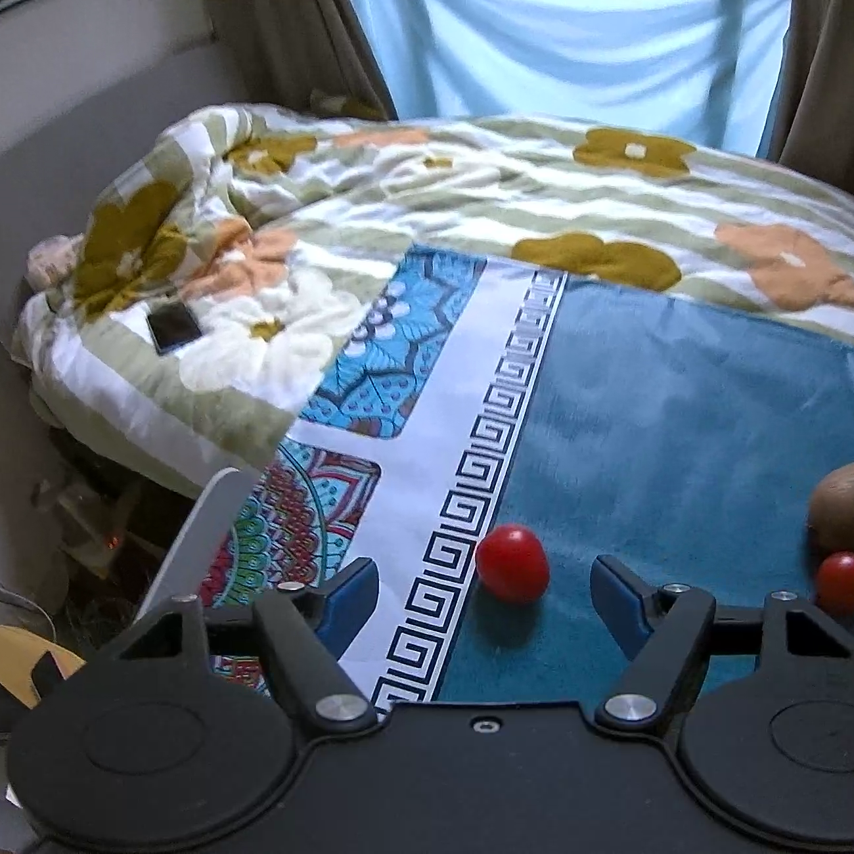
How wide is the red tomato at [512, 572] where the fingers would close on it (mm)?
Approximately 32 millimetres.

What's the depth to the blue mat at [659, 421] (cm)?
It's about 27.4 centimetres away.

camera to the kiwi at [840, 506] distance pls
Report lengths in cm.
Depth: 20.3 centimetres.

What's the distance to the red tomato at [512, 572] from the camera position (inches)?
I'd estimate 8.1 inches.

